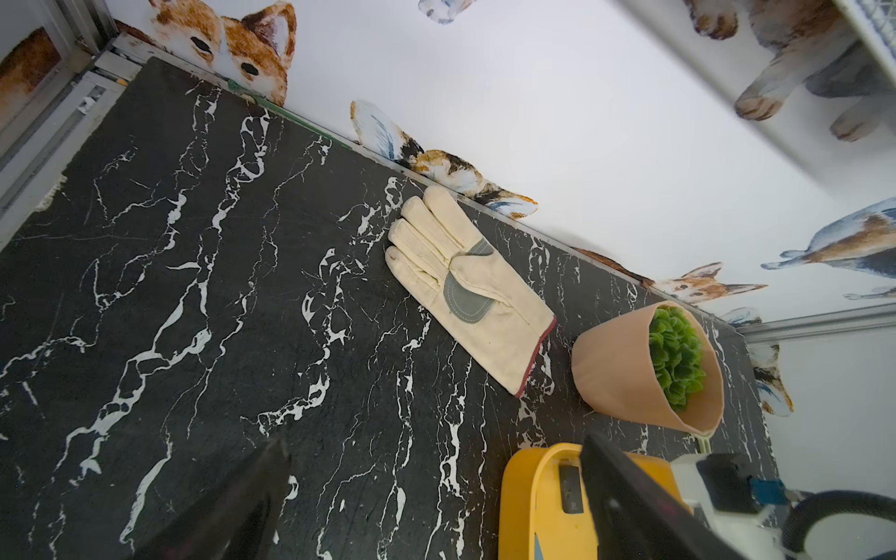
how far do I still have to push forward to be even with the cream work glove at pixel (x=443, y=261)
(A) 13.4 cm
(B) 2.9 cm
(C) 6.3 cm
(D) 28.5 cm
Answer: (D) 28.5 cm
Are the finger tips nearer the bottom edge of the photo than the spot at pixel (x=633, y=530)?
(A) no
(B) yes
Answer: (A) no
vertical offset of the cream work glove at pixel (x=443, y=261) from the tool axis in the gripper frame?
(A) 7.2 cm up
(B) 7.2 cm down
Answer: (B) 7.2 cm down
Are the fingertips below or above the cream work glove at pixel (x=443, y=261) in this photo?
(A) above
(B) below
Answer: (B) below
